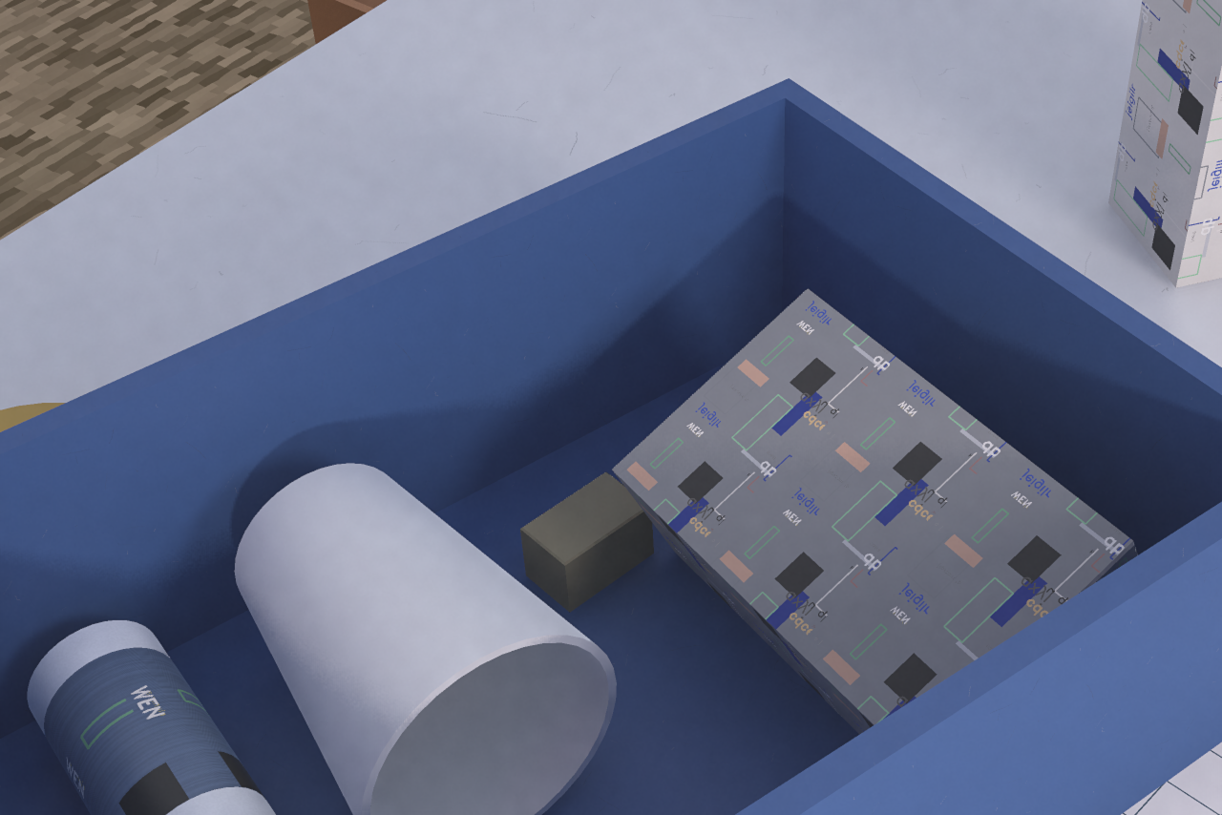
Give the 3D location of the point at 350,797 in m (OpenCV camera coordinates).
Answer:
(-0.077, 0.116, 0.537)

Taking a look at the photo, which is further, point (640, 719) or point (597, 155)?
point (597, 155)

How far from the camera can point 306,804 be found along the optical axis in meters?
0.60

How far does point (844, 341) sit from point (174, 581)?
9.75 inches

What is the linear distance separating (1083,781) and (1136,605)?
76 mm

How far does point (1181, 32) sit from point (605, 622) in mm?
332

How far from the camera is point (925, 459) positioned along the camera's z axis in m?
0.58

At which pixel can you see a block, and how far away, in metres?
(586, 541), 0.643 metres

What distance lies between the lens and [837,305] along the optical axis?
0.71 meters

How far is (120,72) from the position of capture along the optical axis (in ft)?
8.80

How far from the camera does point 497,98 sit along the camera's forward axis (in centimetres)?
91.0

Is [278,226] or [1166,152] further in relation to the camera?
[278,226]

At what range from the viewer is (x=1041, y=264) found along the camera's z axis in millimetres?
601

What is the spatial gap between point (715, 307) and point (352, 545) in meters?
0.21

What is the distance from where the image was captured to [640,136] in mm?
879

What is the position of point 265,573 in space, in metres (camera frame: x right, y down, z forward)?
(-0.112, 0.054, 0.585)

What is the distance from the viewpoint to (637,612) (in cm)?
65.3

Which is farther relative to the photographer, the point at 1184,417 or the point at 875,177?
the point at 875,177
